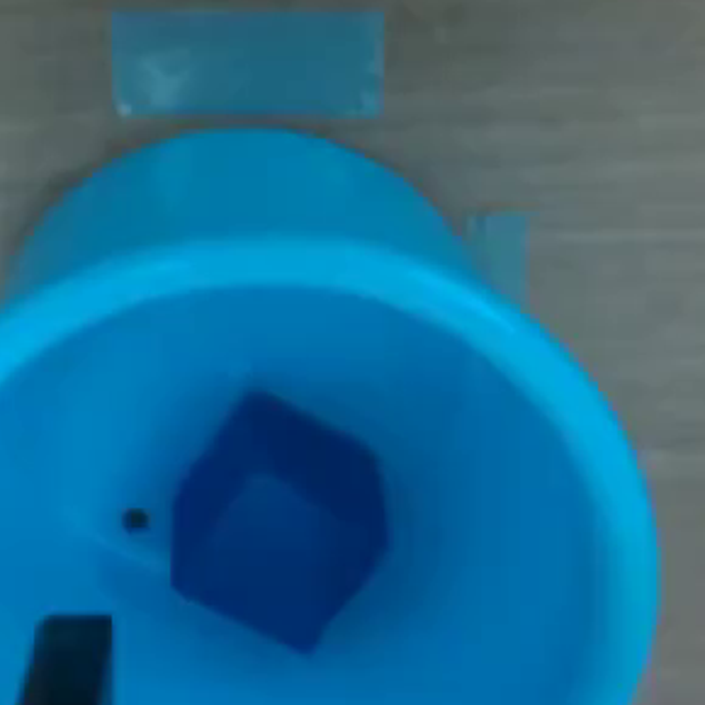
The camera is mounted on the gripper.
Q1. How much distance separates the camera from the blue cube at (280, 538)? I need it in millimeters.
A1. 231

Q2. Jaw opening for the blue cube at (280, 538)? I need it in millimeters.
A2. 36

